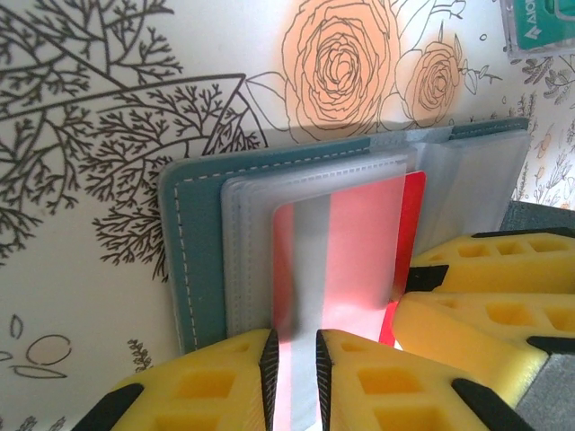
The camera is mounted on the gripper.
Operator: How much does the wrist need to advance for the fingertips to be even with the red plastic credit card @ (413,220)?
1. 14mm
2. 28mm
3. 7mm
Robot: 2
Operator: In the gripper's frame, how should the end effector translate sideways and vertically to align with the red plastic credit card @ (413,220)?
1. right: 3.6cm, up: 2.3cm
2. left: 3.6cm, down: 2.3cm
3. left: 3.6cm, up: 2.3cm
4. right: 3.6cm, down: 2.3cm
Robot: 1
